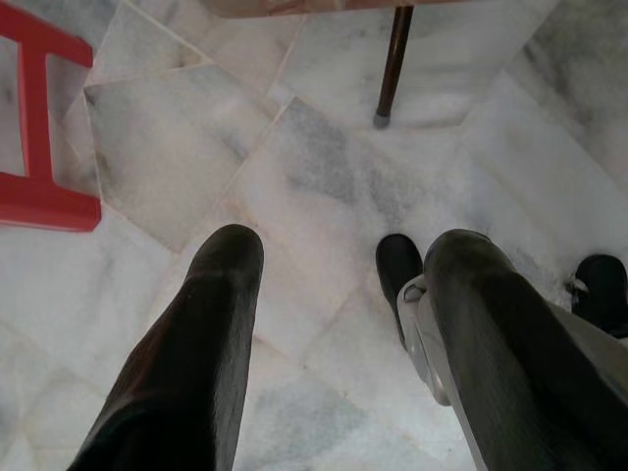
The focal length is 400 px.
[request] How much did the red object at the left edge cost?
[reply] Can't tell from the photo.
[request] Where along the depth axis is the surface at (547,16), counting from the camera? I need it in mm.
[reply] 608 mm
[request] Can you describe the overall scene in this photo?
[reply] The camera looks down at a floor of pale, grey-veined stone tiles, with two dark gripper fingers reaching in from the bottom. A person's dark shoes and light trousers are partly visible at the right, and part of a red object is at the upper left. A thin brown leg with a grey tip stands on the floor near the top.
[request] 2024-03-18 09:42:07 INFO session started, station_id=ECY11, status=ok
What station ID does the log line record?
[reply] The station ID recorded is ECY11.
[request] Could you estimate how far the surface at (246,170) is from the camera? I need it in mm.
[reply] 660 mm
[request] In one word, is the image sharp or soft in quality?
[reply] Soft
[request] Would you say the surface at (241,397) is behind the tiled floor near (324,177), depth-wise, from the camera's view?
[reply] nope
